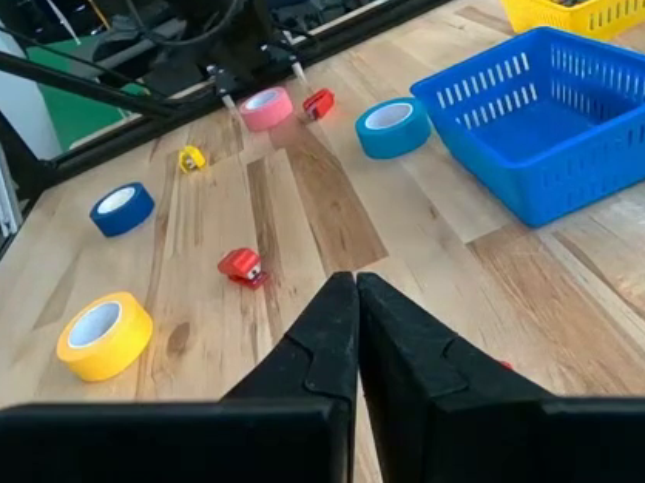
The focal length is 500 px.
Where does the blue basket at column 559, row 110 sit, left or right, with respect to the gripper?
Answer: right
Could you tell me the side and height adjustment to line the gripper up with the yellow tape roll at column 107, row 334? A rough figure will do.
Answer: left by 0.15 meters, down by 0.14 meters
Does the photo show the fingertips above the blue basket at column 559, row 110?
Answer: no
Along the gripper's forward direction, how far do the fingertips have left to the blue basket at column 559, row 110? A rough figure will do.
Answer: around 0.28 meters
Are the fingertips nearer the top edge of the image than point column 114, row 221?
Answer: no
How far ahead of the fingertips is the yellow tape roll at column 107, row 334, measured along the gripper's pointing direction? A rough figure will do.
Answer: around 0.18 meters
